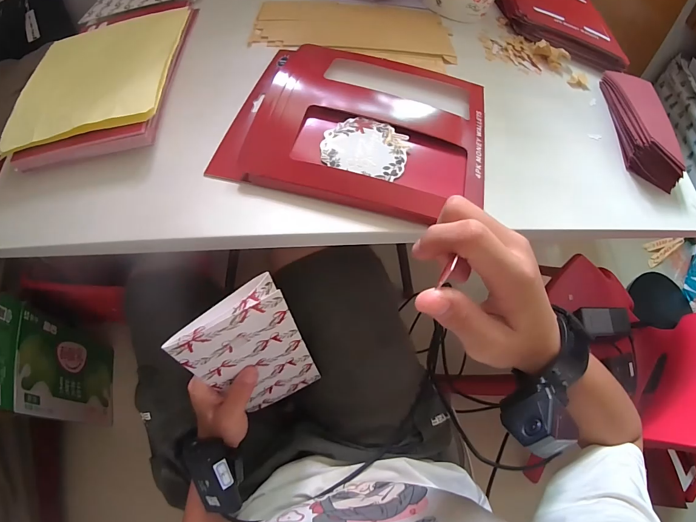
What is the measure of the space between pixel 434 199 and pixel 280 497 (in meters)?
0.31

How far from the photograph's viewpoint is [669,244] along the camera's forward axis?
3.047 ft

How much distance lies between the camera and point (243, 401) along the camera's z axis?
0.908 ft

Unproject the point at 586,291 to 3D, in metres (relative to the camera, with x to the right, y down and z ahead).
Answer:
(0.449, 0.061, 0.597)

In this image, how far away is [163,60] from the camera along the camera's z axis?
30.1 centimetres

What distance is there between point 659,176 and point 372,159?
37.7 cm

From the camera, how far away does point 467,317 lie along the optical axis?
0.16 meters

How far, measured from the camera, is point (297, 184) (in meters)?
0.29

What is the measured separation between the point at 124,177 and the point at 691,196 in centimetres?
70.6

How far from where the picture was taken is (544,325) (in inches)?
7.20

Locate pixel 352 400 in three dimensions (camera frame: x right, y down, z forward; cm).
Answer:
(0.5, 13.8, 35.1)

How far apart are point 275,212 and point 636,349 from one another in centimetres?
68.0

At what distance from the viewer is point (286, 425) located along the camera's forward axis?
395mm

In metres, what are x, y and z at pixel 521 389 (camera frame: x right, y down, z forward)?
(0.110, 0.081, 0.207)

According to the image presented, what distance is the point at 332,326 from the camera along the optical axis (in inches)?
13.97

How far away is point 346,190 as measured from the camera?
0.29 m

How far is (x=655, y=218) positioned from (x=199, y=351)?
49.3 cm

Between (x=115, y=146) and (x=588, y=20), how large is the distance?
0.72 m

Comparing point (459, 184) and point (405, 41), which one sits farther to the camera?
point (405, 41)
